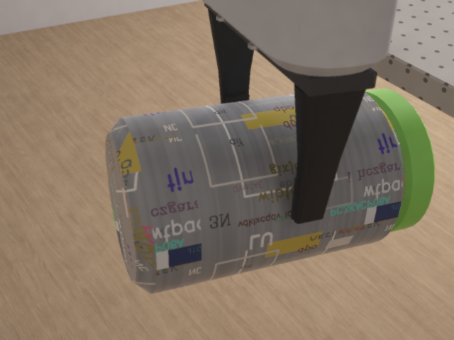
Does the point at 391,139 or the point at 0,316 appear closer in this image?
the point at 391,139

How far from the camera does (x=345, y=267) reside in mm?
1531

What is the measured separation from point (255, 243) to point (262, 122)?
0.155 ft

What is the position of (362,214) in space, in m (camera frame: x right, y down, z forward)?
(0.055, 0.018, 0.233)

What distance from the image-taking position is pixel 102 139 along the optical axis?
1.960 m

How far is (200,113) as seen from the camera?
229 millimetres

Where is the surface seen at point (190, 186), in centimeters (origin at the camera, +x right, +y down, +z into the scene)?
(-1.3, 0.6, 20.7)

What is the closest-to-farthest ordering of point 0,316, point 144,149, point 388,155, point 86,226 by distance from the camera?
point 144,149 < point 388,155 < point 0,316 < point 86,226

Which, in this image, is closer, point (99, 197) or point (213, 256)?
point (213, 256)

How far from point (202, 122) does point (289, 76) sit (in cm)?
4.8

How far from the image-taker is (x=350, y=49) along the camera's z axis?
16.7cm

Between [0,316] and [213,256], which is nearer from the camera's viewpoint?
[213,256]

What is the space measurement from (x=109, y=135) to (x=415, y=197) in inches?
5.13

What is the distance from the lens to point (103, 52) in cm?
241.2

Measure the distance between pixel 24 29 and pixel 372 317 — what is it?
1.978 m

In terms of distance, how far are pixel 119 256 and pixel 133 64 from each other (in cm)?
103.2

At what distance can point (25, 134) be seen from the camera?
1.979 metres

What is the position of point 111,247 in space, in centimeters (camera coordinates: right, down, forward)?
(-32.1, 21.5, 158.6)

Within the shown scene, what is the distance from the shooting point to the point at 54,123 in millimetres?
2029

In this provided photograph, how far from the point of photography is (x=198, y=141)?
21.5 centimetres

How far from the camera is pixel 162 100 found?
2136 millimetres

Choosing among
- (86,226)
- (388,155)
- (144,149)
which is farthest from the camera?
(86,226)
